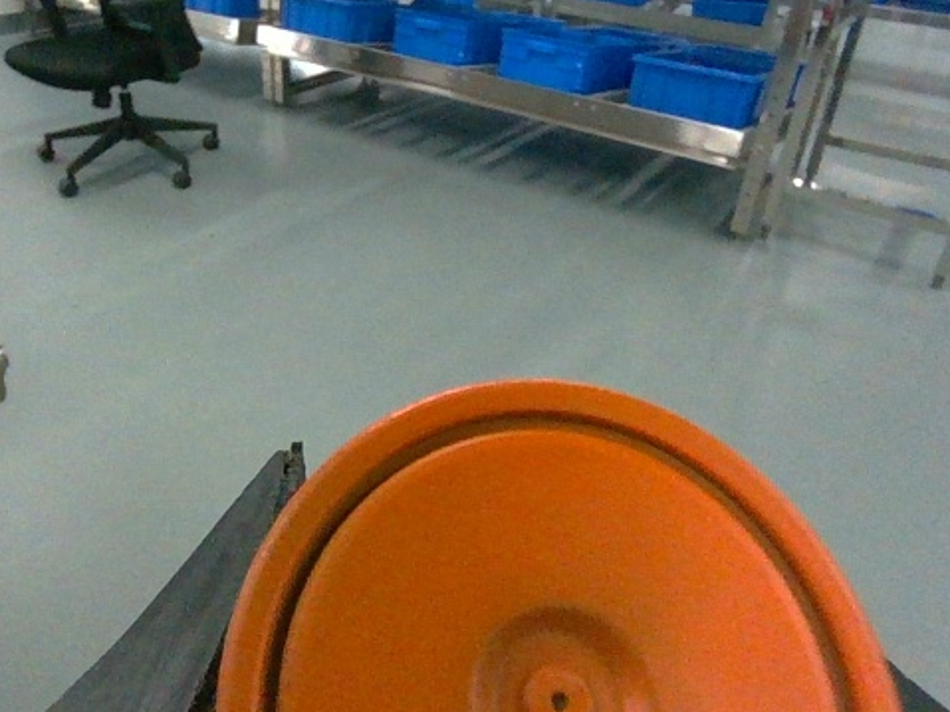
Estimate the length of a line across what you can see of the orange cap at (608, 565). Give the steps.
True size ≈ 5.0 cm
Opposite edges: (250, 565), (837, 565)
Apparent size = 837 - 250 = 587 px
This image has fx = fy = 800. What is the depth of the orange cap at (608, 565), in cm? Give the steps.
Depth = focal length * true size / apparent size = 800 * 5.0 / 587 = 6.8 cm
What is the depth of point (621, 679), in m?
0.066
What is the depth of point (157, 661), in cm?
6.4
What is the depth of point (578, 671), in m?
0.066
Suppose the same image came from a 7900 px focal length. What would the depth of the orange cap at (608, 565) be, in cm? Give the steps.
Depth = focal length * true size / apparent size = 7900 * 5.0 / 587 = 67.3 cm
